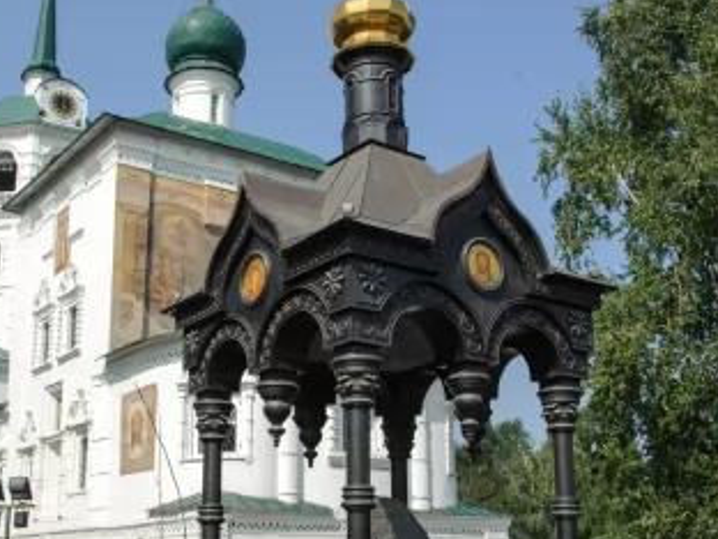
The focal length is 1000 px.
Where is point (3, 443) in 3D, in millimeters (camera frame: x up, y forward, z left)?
(-6160, 34281, 12624)

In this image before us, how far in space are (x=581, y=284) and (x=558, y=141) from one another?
43.0 feet

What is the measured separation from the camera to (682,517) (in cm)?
1953

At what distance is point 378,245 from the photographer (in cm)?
957

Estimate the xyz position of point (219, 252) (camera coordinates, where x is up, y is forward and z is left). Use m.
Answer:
(0.20, 11.51, 1.61)

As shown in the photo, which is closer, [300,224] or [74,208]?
[300,224]

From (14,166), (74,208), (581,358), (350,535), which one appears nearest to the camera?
(350,535)

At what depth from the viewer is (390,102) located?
38.4 ft

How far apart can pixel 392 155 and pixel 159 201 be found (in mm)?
19336

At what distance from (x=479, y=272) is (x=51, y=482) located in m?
23.6

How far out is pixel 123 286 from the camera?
2828 cm

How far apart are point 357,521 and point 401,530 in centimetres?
161

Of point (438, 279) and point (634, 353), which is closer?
point (438, 279)

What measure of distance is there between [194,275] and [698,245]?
1466cm

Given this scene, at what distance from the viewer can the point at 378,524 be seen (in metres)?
10.6

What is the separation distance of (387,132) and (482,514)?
17910 millimetres

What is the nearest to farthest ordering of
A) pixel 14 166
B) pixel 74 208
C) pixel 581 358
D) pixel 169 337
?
pixel 581 358
pixel 169 337
pixel 74 208
pixel 14 166

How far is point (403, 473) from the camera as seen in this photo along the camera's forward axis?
39.9 ft

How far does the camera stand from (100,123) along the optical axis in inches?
1153

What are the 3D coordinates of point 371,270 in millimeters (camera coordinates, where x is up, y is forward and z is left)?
(-15, 9498, -110)

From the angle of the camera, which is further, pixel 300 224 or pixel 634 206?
pixel 634 206

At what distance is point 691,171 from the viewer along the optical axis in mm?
20510

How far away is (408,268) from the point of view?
9.77m
